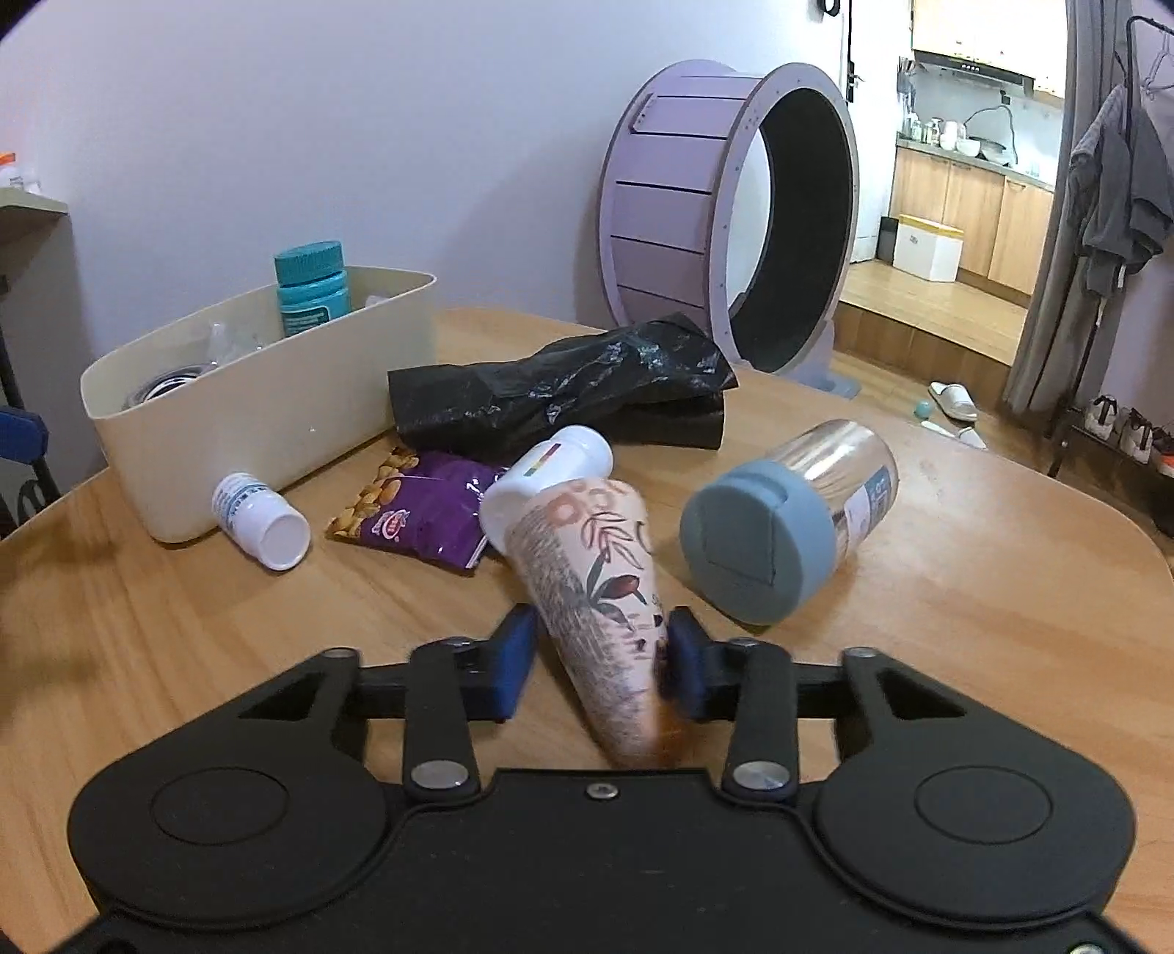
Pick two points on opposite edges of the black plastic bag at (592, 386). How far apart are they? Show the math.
Real size ≈ 15.5 cm
Edges: (390, 398), (736, 379)
Size in the image = √((736 − 390)² + (398 − 379)²) = 347 px
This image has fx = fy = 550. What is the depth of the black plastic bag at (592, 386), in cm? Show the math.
Distance = focal length × real size ÷ size in the image = 550 × 15.5 ÷ 347 = 24.6 cm
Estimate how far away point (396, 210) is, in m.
0.799
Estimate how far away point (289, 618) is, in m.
0.164
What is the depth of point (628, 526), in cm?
14.1
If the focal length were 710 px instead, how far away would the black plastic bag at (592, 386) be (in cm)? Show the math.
Distance = focal length × real size ÷ size in the image = 710 × 15.5 ÷ 347 = 31.7 cm
